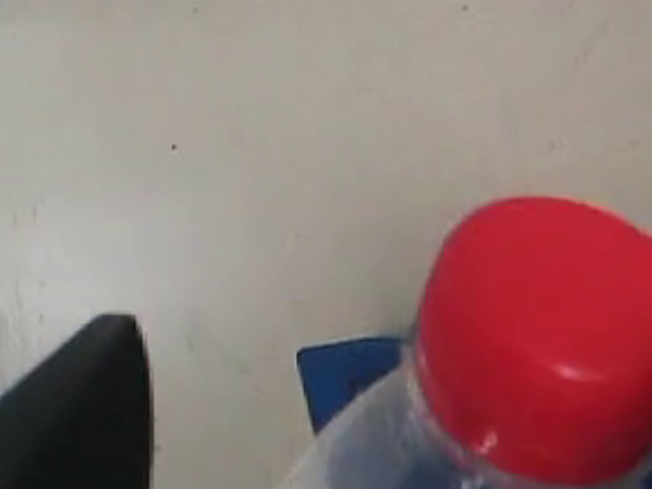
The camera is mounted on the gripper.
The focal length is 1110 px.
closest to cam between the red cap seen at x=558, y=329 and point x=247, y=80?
the red cap seen at x=558, y=329

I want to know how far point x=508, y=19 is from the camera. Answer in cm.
23.0 centimeters

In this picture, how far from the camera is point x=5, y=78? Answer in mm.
808 millimeters

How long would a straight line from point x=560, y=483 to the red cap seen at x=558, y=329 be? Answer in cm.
1.5 centimeters

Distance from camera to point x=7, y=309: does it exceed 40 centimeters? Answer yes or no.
yes

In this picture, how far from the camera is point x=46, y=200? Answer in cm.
69.6 centimeters

